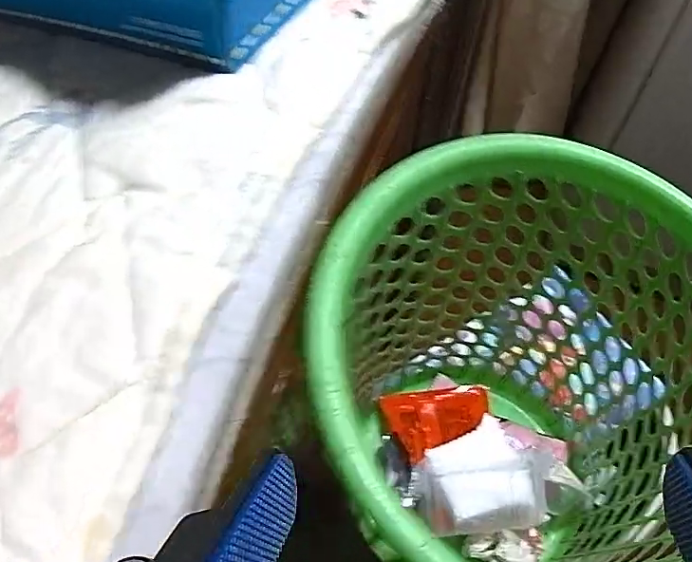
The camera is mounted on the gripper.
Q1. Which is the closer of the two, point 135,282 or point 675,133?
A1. point 135,282

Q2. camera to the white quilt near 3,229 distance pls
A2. 19.5 cm

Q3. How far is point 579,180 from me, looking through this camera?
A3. 31.9 cm

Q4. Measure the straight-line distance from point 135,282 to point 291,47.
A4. 12.5 cm

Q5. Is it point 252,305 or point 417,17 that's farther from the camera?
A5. point 417,17

